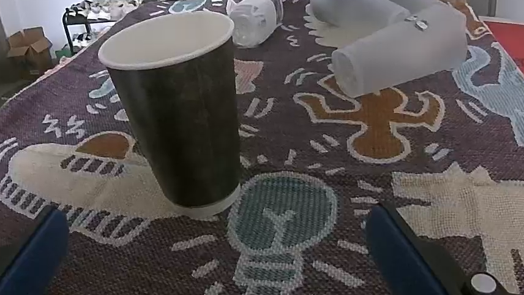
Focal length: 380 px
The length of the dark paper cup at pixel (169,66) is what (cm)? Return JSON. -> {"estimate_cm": 13.8}
